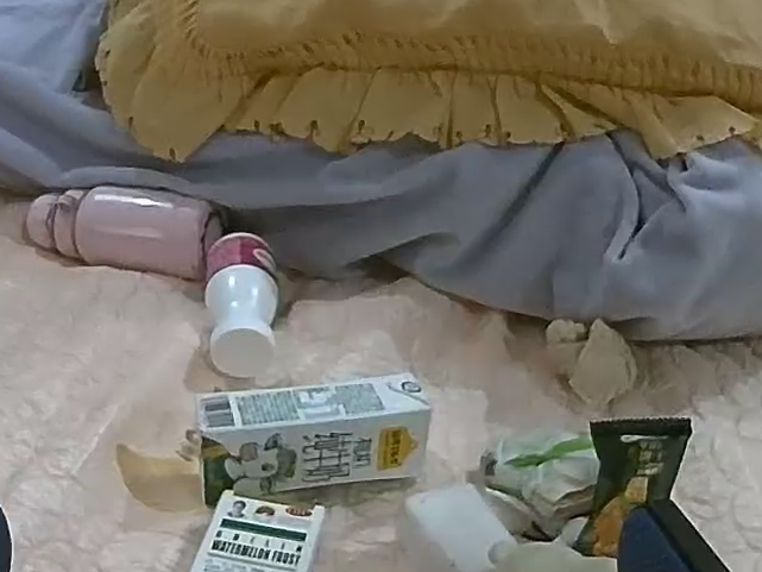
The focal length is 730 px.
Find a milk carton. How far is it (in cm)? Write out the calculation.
Pixel: (314, 441)
Edges: (202, 451), (428, 429)
Size in pixels = √((428 − 202)² + (451 − 429)²) = 227 px
Actual size ≈ 11.6 cm
Distance = focal length × actual size ÷ size in pixels = 730 × 11.6 ÷ 227 = 37.3 cm
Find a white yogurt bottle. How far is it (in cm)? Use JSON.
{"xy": [243, 305], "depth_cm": 45.7}
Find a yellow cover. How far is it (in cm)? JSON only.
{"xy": [480, 7], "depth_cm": 45.2}
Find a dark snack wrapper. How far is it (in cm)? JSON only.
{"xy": [635, 483], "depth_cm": 29.8}
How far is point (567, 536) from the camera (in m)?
0.324
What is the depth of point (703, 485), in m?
0.369
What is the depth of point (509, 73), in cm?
48.2
